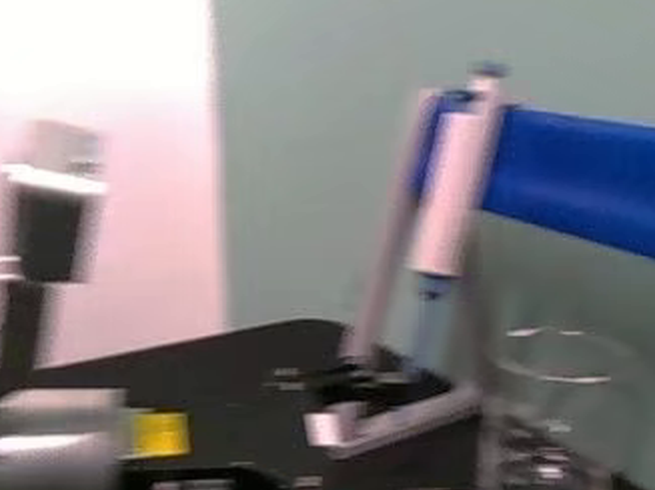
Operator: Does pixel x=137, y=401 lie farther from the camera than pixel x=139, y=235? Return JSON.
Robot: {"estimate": false}
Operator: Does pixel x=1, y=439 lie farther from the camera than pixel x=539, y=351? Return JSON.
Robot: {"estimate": false}
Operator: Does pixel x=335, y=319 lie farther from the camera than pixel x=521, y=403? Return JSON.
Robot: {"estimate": true}
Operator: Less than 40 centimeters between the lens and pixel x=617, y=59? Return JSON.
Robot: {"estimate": false}
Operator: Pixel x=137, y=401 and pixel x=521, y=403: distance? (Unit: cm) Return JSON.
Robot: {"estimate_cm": 35.5}
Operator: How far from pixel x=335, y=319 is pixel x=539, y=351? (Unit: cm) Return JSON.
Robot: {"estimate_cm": 37.1}
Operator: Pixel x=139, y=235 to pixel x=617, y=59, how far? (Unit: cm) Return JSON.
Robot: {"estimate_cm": 68.8}
